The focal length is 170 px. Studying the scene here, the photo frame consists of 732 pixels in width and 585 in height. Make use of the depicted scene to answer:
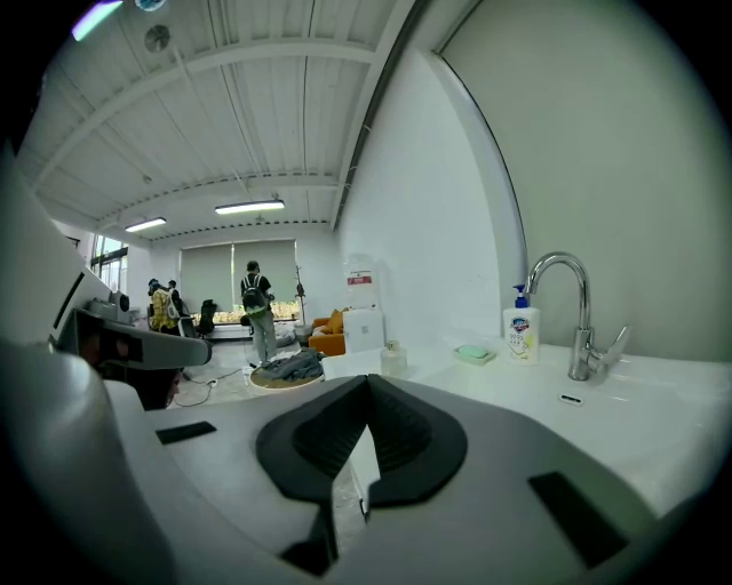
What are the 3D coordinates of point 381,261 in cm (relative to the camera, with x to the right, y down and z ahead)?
(11.9, -25.7, 144.1)

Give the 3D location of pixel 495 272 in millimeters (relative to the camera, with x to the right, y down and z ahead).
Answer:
(408, -61, 475)

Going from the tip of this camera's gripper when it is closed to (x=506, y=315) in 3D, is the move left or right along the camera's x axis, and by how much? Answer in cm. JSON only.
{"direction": "right", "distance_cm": 36.6}

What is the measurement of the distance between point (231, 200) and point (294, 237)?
1.679 metres

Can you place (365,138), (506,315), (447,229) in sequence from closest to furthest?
(506,315), (447,229), (365,138)

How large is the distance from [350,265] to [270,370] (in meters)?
1.032

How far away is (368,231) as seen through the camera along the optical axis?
5.672ft

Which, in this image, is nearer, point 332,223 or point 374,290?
point 374,290

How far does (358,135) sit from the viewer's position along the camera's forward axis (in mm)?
1539

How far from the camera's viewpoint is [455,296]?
657mm

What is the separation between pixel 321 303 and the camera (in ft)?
13.599

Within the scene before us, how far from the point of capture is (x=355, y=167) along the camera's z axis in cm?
212.8

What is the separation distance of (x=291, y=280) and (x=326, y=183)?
249.7 cm

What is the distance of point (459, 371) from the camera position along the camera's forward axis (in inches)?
16.87

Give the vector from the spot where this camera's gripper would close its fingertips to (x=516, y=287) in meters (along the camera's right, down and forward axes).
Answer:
(0.390, -0.064, 0.259)

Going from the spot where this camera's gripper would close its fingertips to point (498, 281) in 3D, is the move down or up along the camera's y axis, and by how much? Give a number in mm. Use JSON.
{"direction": "up", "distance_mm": 84}

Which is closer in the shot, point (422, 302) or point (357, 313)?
point (422, 302)

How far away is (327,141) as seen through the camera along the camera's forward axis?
176.5cm

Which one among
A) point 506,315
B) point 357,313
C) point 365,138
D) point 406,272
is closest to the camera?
point 506,315

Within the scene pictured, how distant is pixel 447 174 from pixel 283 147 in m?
2.281

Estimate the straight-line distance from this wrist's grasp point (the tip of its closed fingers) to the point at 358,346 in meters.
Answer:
1.297

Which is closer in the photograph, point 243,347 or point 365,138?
point 365,138

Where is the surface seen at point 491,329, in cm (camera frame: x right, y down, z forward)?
(41.2, 12.7, 49.8)

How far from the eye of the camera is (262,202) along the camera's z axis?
7.840 feet

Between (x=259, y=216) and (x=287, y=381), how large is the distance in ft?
12.556

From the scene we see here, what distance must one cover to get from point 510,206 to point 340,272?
13.008ft

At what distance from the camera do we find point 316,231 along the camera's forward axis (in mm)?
4146
